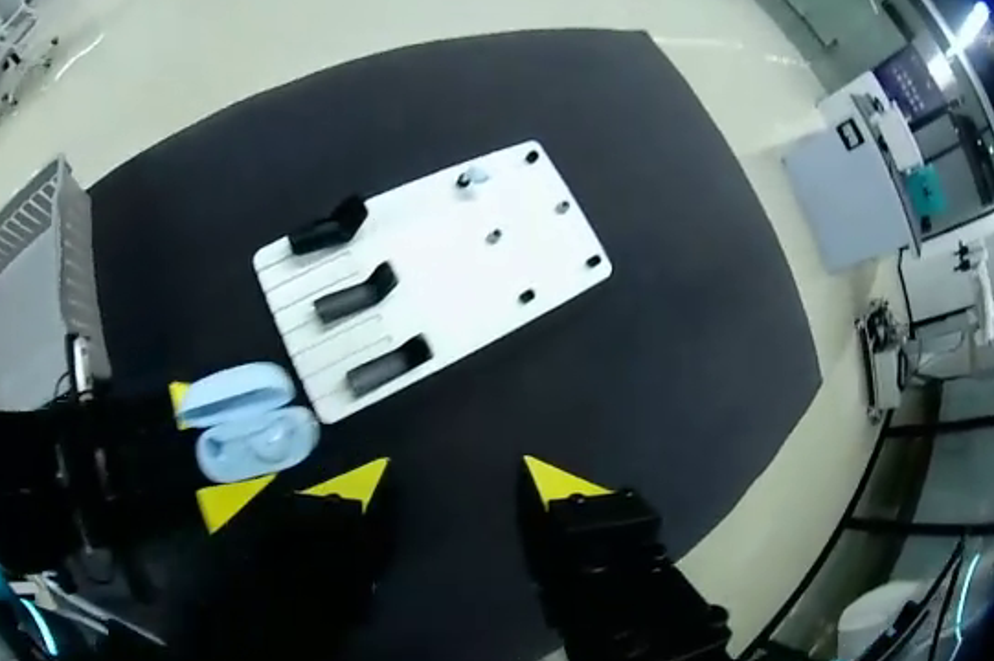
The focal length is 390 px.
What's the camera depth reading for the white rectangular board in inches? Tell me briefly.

It's 13.3 in away.

